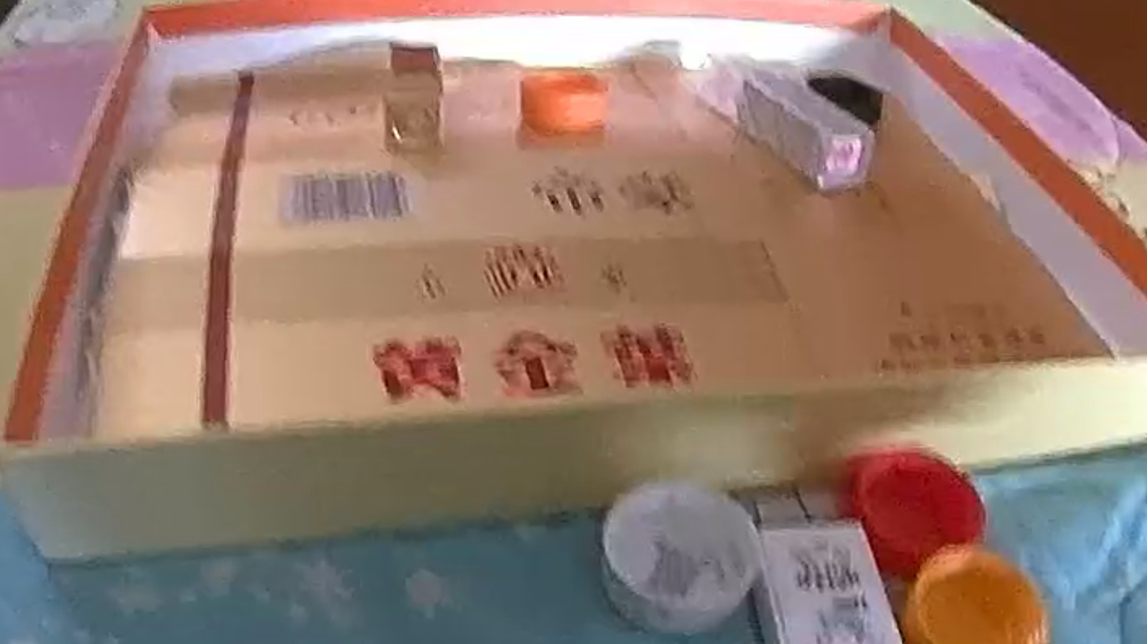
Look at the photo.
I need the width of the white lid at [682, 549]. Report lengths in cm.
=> My estimate is 3.1 cm.
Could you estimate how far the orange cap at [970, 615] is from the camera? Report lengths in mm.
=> Its depth is about 186 mm.
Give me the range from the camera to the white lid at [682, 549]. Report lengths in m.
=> Estimated at 0.191 m.
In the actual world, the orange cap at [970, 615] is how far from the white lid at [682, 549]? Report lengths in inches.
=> About 2.4 in.
